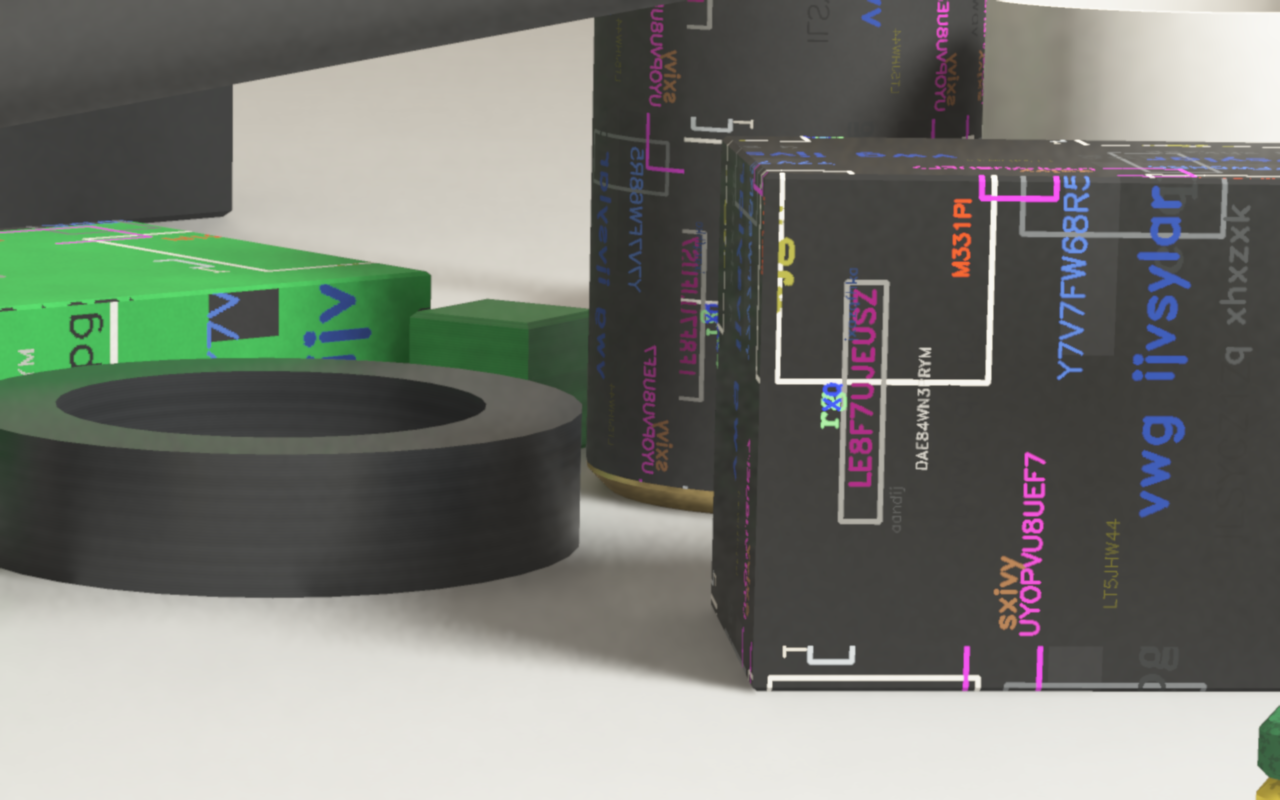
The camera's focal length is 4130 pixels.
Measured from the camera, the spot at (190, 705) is 60.3 cm away.
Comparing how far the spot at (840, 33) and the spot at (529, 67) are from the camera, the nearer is the spot at (840, 33).
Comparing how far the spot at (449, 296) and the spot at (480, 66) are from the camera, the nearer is the spot at (449, 296).
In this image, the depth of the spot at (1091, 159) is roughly 63.9 cm.
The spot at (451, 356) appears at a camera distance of 82.0 cm.
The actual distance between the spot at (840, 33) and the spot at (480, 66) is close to 112.1 cm.
